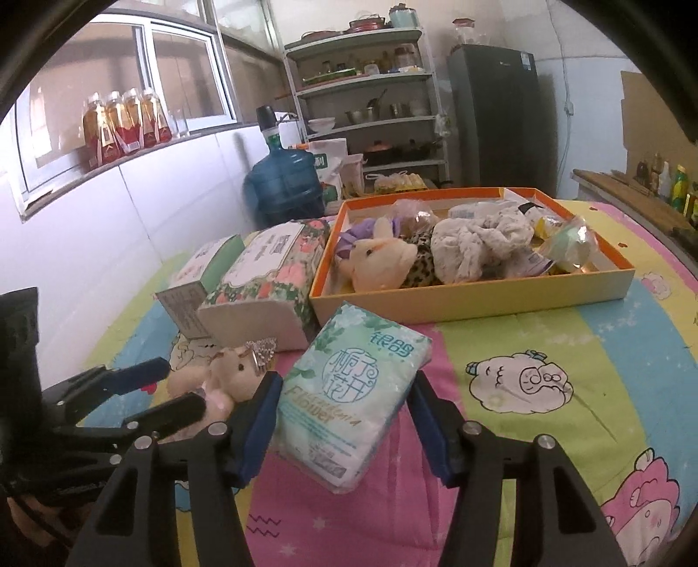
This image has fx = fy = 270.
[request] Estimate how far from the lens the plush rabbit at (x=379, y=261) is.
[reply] It's roughly 7.7 inches from the lens.
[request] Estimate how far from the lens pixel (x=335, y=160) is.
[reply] It's roughly 48.2 inches from the lens.
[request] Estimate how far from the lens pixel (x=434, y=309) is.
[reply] It's roughly 7.3 inches from the lens.
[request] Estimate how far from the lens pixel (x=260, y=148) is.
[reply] It's roughly 40.9 inches from the lens.
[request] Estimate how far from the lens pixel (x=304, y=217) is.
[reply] It's roughly 39.3 inches from the lens.
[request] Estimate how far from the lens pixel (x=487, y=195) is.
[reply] It's roughly 12.8 inches from the lens.
